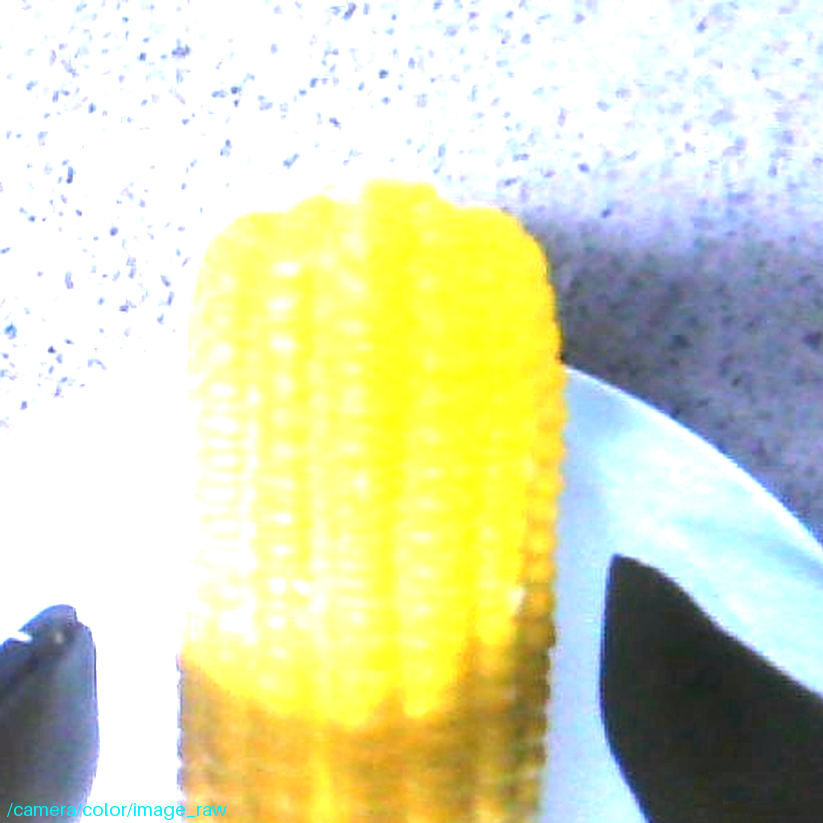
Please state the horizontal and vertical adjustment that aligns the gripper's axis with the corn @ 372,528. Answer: Right by 0.1 cm, then up by 2.5 cm
